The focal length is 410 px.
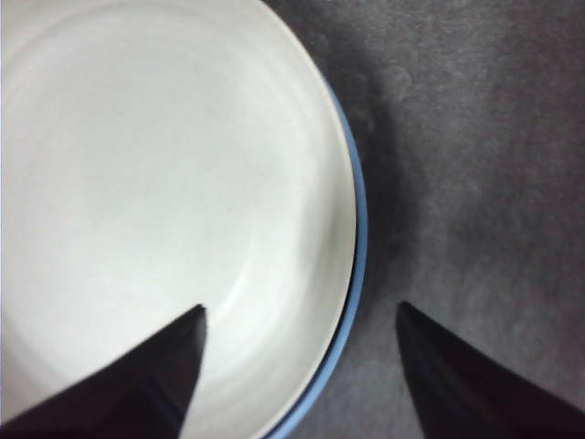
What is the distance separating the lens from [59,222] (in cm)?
19.9

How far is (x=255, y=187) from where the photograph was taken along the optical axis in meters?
0.179

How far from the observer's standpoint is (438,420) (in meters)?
0.093

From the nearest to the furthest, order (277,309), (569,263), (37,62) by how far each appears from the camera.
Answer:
(569,263), (277,309), (37,62)

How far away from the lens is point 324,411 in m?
0.166

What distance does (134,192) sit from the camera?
0.630 feet

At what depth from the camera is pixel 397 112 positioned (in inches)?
6.53

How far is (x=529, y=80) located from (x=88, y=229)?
0.198 metres

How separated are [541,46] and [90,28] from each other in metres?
0.190

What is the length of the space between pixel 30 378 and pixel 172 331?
5.27 inches

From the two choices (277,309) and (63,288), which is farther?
(63,288)

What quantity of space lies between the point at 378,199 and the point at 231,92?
0.081 meters

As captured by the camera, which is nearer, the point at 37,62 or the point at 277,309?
the point at 277,309

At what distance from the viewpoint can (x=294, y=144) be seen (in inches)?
6.80

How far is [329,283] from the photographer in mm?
158

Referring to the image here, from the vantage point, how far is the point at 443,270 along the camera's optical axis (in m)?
0.157

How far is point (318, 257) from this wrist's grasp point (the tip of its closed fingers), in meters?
0.047

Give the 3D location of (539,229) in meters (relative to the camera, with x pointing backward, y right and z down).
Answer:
(-0.149, 0.086, 0.004)

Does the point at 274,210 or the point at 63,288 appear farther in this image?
the point at 63,288

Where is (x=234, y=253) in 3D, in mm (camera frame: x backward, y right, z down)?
(-180, -29, 16)

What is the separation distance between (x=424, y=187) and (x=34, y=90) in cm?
18.7

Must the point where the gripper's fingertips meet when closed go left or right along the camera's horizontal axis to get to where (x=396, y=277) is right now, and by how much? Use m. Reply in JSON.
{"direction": "right", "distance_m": 0.037}

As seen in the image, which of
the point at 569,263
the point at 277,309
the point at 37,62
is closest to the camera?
the point at 569,263

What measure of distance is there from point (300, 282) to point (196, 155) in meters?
0.075

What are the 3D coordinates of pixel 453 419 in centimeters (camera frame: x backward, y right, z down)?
(-8.6, 3.2, 4.2)

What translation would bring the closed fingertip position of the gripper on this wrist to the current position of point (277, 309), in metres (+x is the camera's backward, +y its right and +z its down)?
(-0.050, -0.010, 0.009)

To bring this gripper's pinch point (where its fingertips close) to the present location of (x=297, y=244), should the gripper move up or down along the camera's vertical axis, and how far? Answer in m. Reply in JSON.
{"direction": "up", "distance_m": 0.019}
